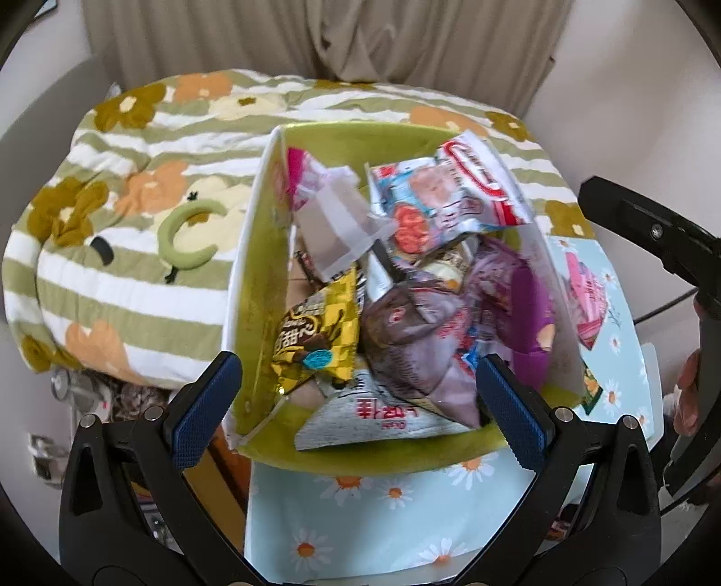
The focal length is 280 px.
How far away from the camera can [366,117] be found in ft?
2.414

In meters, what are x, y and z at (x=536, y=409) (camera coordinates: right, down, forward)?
(0.053, 0.040, 0.065)

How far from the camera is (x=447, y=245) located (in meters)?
0.200

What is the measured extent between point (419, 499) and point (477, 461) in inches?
2.77

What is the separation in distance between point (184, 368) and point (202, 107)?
777mm

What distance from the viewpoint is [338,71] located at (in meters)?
0.823

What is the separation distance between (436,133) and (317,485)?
0.367m

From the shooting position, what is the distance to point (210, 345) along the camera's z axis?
0.426 m

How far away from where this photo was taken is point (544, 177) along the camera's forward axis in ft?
2.496

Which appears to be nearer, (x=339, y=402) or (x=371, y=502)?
(x=339, y=402)

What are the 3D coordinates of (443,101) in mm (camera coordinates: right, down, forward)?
(328, -695, 904)

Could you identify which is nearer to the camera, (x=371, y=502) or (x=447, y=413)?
(x=447, y=413)

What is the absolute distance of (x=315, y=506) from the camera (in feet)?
0.598

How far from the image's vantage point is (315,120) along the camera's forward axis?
0.706 m

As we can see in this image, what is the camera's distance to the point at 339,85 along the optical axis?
2.762 ft

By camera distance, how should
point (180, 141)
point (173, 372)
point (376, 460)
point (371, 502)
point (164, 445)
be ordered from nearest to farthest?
point (164, 445), point (376, 460), point (371, 502), point (173, 372), point (180, 141)

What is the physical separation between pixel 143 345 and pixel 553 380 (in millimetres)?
622

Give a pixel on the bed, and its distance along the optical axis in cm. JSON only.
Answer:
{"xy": [135, 253], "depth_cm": 45.8}
